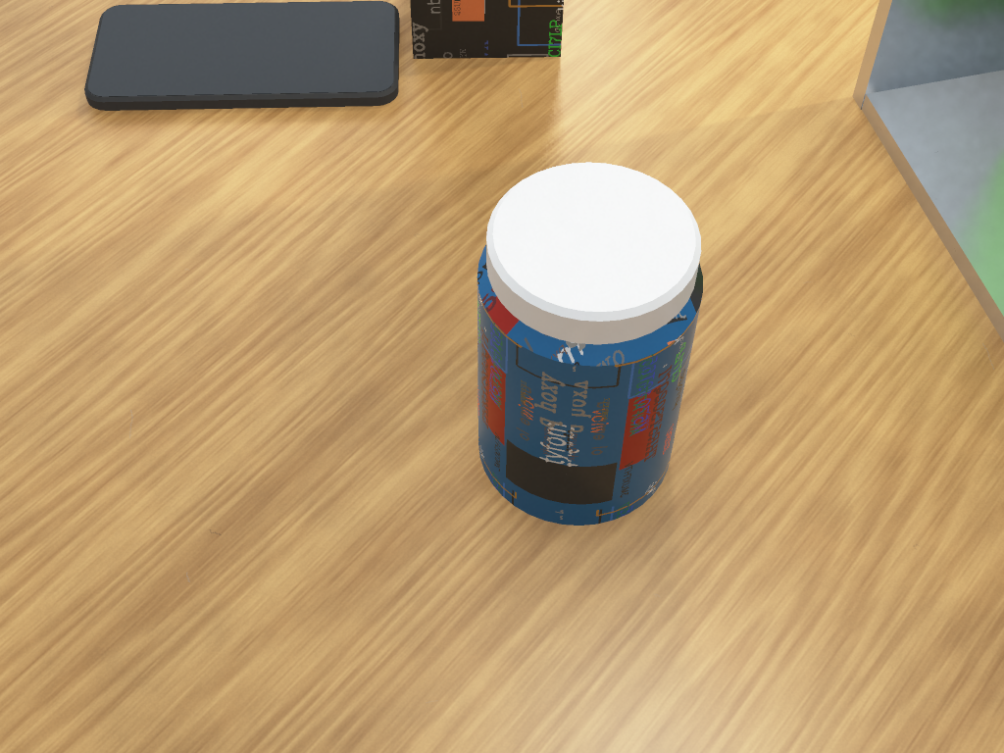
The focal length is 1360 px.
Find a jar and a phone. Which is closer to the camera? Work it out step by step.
Jar: pixel (584, 339), depth ≈ 40.9 cm
Phone: pixel (245, 56), depth ≈ 63.8 cm
Depths: 40.9 < 63.8
Answer: jar
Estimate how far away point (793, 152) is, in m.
0.615
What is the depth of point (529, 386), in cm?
43.2
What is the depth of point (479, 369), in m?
0.463
